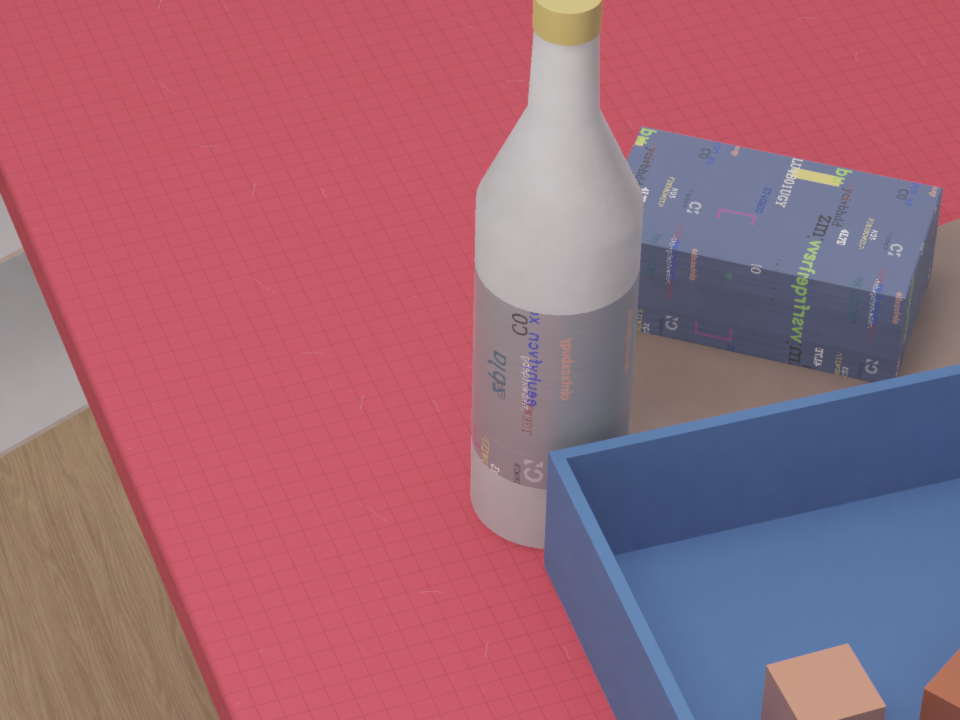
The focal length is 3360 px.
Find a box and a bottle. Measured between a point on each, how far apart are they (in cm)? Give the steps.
Box: pixel (781, 255), depth ≈ 168.6 cm
Bottle: pixel (552, 280), depth ≈ 150.2 cm
Offset across the image ≈ 12.0 cm
Depth offset = 168.6 - 150.2 = 18.4 cm
Straight-line distance = √(offset across the image² + depth offset²) = √(12.0² + 18.4²) = 22.0 cm
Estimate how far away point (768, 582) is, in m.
1.598
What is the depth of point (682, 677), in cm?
155.2
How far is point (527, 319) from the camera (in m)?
1.521
